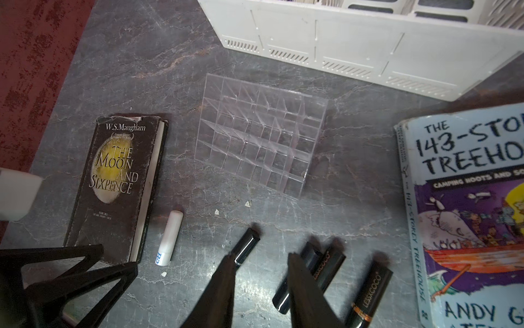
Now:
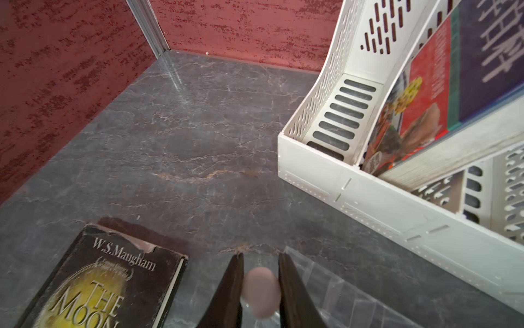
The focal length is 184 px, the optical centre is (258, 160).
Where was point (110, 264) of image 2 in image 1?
[119, 135]
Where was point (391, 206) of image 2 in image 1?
[285, 24]
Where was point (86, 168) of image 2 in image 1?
[86, 88]
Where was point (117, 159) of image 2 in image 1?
[104, 75]
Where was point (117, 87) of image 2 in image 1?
[84, 17]
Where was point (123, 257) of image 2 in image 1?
[125, 129]
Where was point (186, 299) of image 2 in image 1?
[172, 144]
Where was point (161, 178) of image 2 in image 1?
[139, 78]
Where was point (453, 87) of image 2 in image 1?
out of view
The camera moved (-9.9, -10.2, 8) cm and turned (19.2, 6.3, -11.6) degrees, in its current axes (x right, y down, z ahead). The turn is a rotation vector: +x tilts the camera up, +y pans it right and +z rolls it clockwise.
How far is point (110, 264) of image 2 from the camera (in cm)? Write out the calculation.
Same point in image 1: (119, 135)
Lens distortion: small, but non-square pixels can throw off triangulation
Depth ≈ 21.4 cm
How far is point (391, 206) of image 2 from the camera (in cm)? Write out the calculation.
Same point in image 1: (285, 24)
Lens distortion: small, but non-square pixels can throw off triangulation
Depth ≈ 17.3 cm
